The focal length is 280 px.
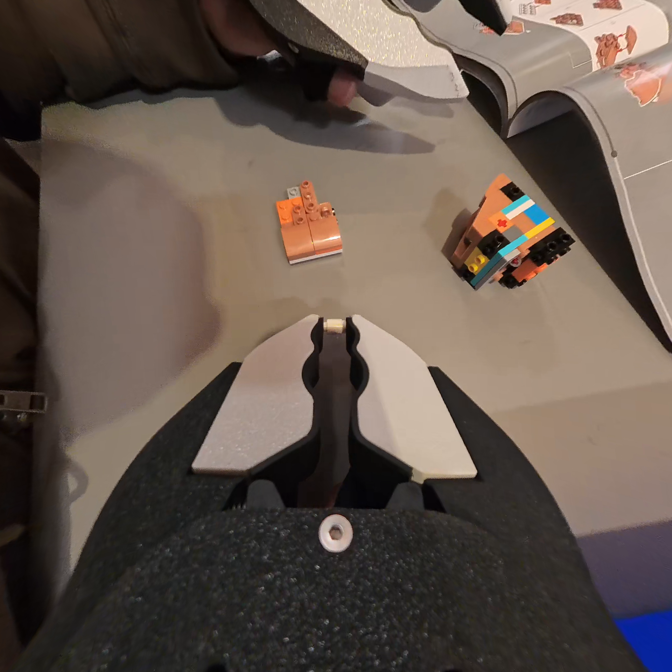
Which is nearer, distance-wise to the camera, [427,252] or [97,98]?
[427,252]

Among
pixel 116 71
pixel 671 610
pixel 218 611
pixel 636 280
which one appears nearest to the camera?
pixel 218 611

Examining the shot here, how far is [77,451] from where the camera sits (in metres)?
0.15

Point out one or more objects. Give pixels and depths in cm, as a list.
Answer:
- block (509, 236): 13.3 cm
- plate assembly (309, 222): 16.2 cm

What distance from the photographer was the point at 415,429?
2.91 inches

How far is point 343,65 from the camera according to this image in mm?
139

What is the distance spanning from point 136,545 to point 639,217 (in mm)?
234

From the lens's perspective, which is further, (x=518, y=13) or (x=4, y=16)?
(x=518, y=13)

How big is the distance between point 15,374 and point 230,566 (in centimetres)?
19.2

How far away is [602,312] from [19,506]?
0.32 metres

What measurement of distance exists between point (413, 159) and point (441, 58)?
55mm

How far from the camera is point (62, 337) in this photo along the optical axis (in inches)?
6.55

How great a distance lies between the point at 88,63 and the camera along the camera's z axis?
185 millimetres

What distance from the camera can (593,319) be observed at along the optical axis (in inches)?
6.06

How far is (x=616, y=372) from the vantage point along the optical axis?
0.479 ft

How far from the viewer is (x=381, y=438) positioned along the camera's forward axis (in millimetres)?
71

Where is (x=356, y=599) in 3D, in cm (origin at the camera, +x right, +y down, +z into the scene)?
(0.3, 4.0, 4.3)

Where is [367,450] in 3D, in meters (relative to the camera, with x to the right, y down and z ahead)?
(0.008, 0.028, 0.069)
